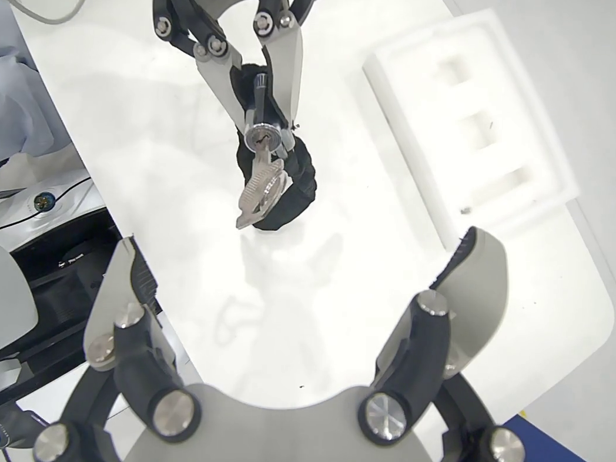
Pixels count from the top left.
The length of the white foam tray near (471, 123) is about 317 millimetres.
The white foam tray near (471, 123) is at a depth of 388 millimetres.
